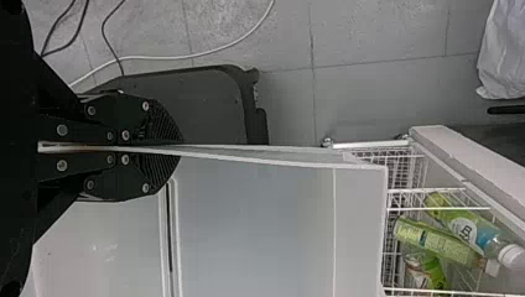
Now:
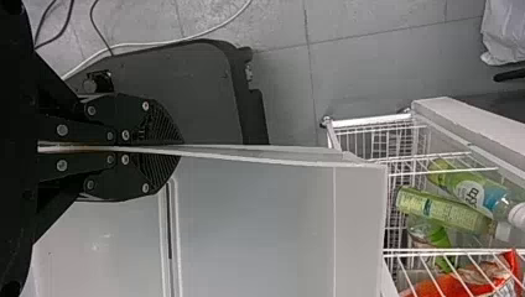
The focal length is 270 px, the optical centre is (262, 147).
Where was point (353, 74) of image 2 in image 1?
[355, 99]
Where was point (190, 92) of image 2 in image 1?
[199, 114]
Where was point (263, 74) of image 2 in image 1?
[268, 94]
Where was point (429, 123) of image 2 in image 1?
[425, 152]
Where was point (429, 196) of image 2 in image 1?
[425, 227]
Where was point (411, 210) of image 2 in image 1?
[408, 240]
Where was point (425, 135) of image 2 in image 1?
[421, 166]
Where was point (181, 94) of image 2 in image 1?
[191, 116]
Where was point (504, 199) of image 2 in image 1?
[495, 239]
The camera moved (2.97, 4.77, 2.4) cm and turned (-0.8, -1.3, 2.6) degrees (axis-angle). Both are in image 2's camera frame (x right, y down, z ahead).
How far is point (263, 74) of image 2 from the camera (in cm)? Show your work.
Match in image 1: (268, 94)
Lens distortion: small
With the camera's turn undone = (268, 94) rotated by (0.8, 1.3, -2.6) degrees = (272, 90)
Shift in y = 90 - 74 = 16 px
Pixels from centre = 90 - 147 = -57 px
Depth = (focal length * move down - pixels from centre * move ahead) / shift = (270 * 4.77 - (-57) * 2.4) / 16 = (1287.9 - (-136.8)) / 16 = 1424.7 / 16 = 89.0 cm
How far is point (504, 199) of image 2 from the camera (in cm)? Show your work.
Match in image 1: (495, 239)
Lens distortion: small
With the camera's turn undone = (495, 239) rotated by (0.8, 1.3, -2.6) degrees = (509, 226)
Shift in y = 226 - 199 = 27 px
Pixels from centre = 226 - 147 = 79 px
Depth = (focal length * move down - pixels from centre * move ahead) / shift = (270 * 4.77 - 79 * 2.4) / 27 = (1287.9 - 189.6) / 27 = 1098.3 / 27 = 40.7 cm
